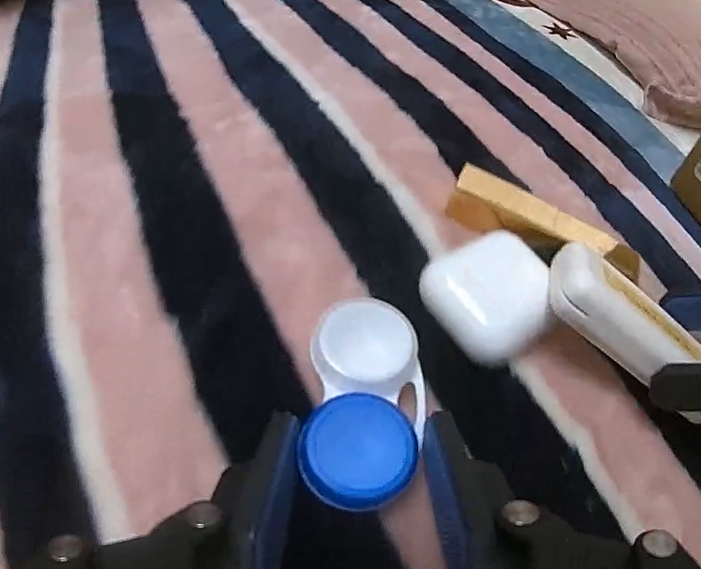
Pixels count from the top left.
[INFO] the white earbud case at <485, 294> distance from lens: 0.151 metres.
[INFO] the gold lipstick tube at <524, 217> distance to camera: 0.177 metres.
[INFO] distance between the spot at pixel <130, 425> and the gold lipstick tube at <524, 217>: 0.158 metres.
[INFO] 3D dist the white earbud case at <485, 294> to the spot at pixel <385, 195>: 0.064 metres.
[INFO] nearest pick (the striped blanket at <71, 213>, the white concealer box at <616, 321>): The white concealer box.
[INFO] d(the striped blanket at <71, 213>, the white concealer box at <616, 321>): 0.199 metres.
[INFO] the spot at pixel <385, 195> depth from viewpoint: 0.191 metres.
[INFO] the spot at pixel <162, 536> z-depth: 0.069 metres.
